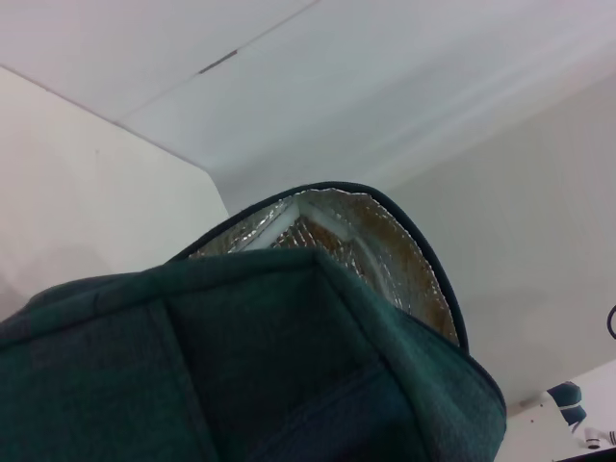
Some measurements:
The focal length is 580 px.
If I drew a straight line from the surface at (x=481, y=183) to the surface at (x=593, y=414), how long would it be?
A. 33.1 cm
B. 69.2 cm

B

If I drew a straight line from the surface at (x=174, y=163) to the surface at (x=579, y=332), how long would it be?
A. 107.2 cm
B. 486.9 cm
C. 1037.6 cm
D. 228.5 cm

A

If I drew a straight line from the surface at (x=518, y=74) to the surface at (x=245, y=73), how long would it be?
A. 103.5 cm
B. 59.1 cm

B

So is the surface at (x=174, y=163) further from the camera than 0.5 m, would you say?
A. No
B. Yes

B

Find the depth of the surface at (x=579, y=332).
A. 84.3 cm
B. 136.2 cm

B

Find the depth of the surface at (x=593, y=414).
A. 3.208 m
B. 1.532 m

B

